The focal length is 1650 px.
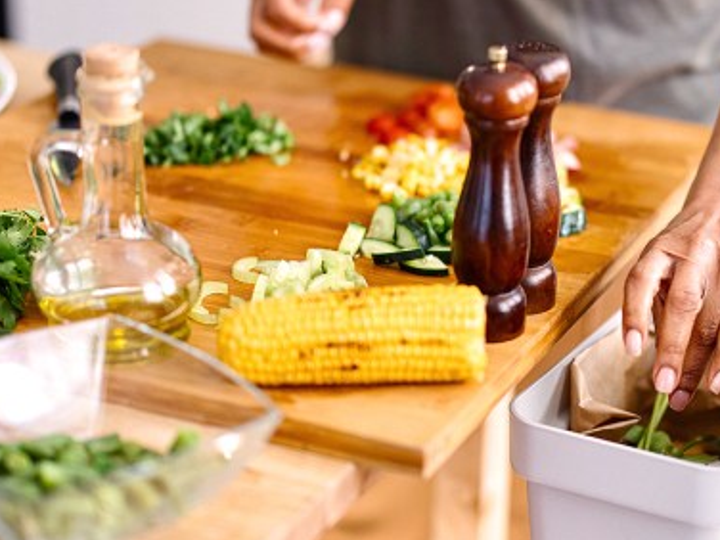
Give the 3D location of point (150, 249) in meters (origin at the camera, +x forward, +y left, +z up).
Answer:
(1.34, 0.17, 0.02)

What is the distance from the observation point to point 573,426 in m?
1.43

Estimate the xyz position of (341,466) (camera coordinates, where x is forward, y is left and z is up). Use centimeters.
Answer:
(120, 1, -14)

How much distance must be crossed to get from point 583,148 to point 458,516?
19.1 inches

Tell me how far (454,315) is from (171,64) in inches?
38.9

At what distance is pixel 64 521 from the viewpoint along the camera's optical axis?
105 cm

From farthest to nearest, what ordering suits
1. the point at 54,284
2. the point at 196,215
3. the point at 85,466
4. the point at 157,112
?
the point at 157,112
the point at 196,215
the point at 54,284
the point at 85,466

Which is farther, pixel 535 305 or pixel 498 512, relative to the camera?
pixel 498 512

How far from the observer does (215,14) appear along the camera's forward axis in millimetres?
3566

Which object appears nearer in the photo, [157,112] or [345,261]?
[345,261]

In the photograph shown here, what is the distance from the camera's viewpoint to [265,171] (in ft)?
5.82

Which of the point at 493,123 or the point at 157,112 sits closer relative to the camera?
the point at 493,123

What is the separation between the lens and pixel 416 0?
2.27 metres

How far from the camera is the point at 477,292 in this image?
1.30 m

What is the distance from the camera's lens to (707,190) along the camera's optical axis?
4.90ft

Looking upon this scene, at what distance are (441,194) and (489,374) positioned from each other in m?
0.34

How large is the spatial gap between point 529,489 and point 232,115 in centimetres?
64

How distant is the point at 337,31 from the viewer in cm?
235

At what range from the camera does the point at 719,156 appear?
5.04 ft

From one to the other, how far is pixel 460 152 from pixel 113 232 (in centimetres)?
55

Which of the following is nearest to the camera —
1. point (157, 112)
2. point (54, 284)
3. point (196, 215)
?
point (54, 284)

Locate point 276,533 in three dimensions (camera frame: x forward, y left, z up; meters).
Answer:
(1.10, 0.06, -0.18)

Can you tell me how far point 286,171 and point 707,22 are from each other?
2.29 feet
